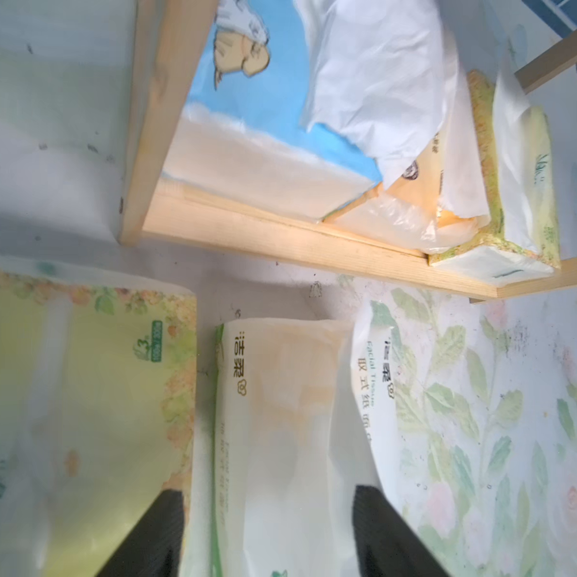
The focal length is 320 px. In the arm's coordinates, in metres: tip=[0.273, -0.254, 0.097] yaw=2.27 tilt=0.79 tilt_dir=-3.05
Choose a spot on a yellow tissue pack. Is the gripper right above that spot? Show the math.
Yellow tissue pack: at (10, 443)
Spot straight below the gripper: (186, 437)
Error right in the picture ≈ -0.068 m
Error up in the picture ≈ 0.013 m
Picture right, in the arm's axes = (cos(yaw), sin(yaw)) = (cos(2.27), sin(2.27)) = (-0.644, 0.765)
Picture up, in the arm's axes = (-sin(yaw), cos(yaw)) = (-0.765, -0.644)
Move = error right × picture right + error up × picture up = -0.068 × (-0.644, 0.765) + 0.013 × (-0.765, -0.644) = (0.034, -0.060) m
Target = tip + move = (0.273, -0.254) + (0.034, -0.060) = (0.307, -0.314) m
Length of the move = √(0.034² + (-0.060)²) = 0.069 m
Lined up (within 0.02 m)? 0.069 ≥ 0.02, so no
